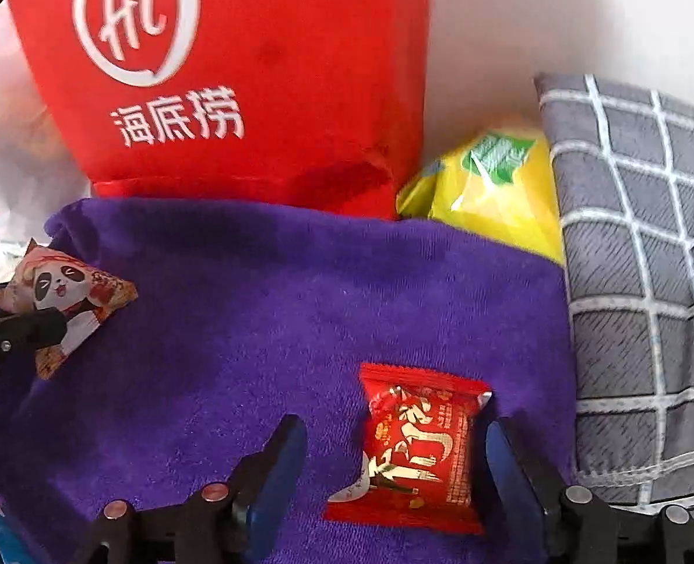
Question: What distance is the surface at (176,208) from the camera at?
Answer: 0.196 meters

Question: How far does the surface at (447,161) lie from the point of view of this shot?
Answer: 0.168 meters

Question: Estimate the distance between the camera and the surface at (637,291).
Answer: 0.109 meters

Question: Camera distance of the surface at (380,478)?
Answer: 0.106 meters

